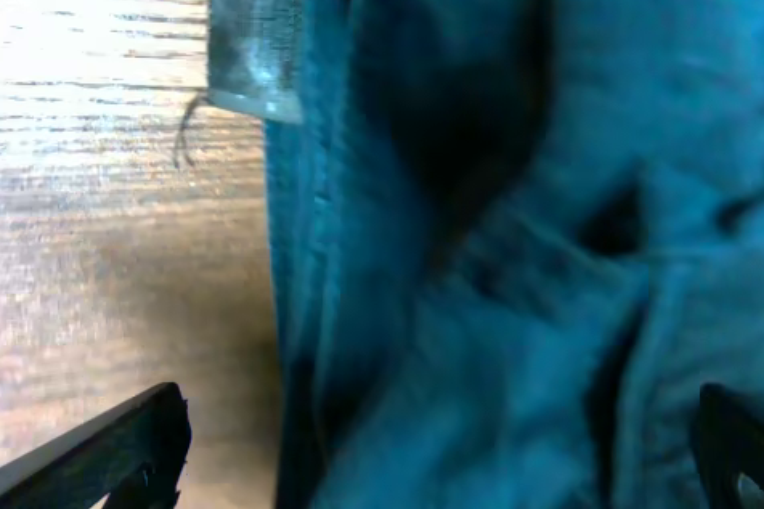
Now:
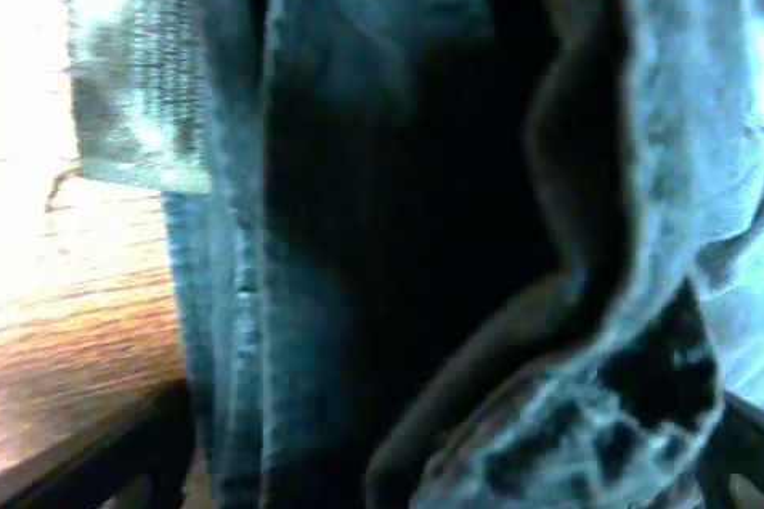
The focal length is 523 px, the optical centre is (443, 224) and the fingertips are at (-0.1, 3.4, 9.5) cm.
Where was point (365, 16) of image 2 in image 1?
out of view
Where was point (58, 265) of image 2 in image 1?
[184, 173]
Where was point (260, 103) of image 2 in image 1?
[345, 46]
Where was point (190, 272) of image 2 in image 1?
[280, 189]
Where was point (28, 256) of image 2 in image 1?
[161, 163]
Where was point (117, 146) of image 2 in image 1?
[236, 81]
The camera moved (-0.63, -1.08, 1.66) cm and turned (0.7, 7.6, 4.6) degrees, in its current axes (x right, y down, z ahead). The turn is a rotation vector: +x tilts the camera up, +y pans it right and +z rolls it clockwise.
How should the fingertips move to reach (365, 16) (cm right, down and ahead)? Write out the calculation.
In image 1: out of view, so can't triangulate
Estimated depth ≈ 8.5 cm
Right of the camera = (x - centre x) * depth / focal length = (365 - 443) * 8.5 / 523 = -1.3 cm
Down from the camera = (y - centre y) * depth / focal length = (16 - 224) * 8.5 / 523 = -3.4 cm
From the fingertips = (right, down, depth) - fingertips = (-1.3, -3.4, 8.5) - (-0.1, 3.4, 9.5) = (-1.2, -6.8, -1.0) cm
Is that point where the fingertips would close? no
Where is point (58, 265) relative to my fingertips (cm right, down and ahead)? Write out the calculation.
In image 1: (184, 173)
Lens distortion: small
With the camera's turn undone = (184, 173) rotated by (-0.7, -7.6, -4.6) degrees = (88, 201)
Shift in y = 201 - 265 = -64 px
Pixels from centre = 201 - 224 = -23 px
Depth = (focal length * move down - pixels from centre * move ahead) / shift = (523 * (-1.08) - (-23) * 1.66) / (-64) = (-564.84 - (-38.18)) / (-64) = -526.66 / (-64) = 8.2 cm
Right of the camera ≈ -6.2 cm
Down from the camera ≈ 0.7 cm
From the fingertips = (right, down, depth) - fingertips = (-6.2, 0.7, 8.2) - (-0.1, 3.4, 9.5) = (-6.1, -2.7, -1.3) cm
Is that point where the fingertips would close? no
